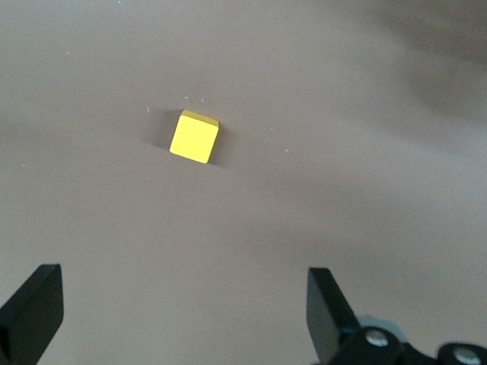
Can you tell whether the yellow block is broader than 3 centimetres? (yes/no)
Yes.
How far back from the lens is the yellow block? Round it.
51 centimetres.
